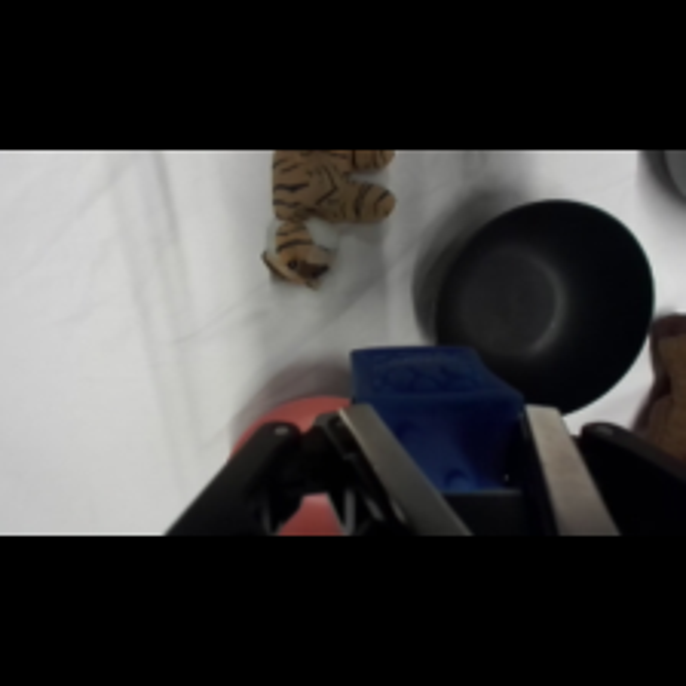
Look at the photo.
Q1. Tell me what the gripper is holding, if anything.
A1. A blue block

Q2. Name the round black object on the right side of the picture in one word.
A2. Bowl

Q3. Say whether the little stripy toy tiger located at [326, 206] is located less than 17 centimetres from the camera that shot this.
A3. No

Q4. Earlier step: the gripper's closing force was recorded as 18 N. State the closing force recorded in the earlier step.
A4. 18 N

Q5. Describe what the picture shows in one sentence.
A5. A robot gripper holds a blue block above a white cloth surface with a black bowl, a reddish-pink round object, a striped toy tiger and a brown object at the right edge.

